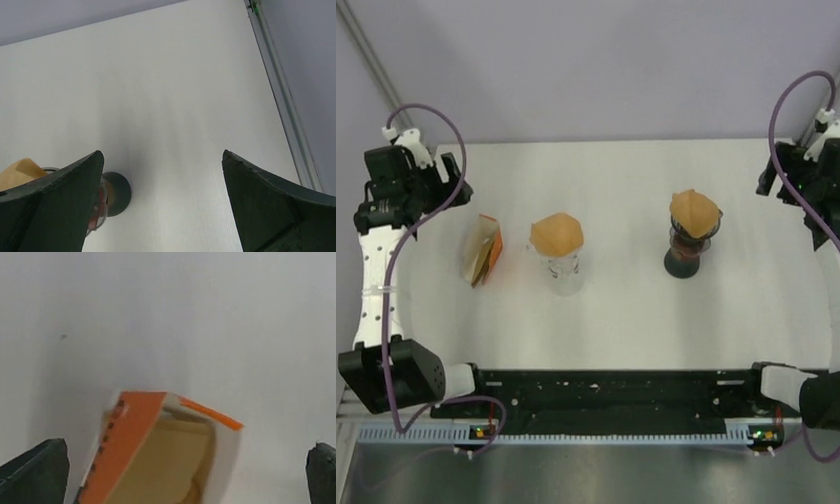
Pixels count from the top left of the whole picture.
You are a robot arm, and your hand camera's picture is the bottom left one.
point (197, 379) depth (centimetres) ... 41.3
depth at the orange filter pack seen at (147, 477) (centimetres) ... 34.5
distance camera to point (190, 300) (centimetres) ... 42.0
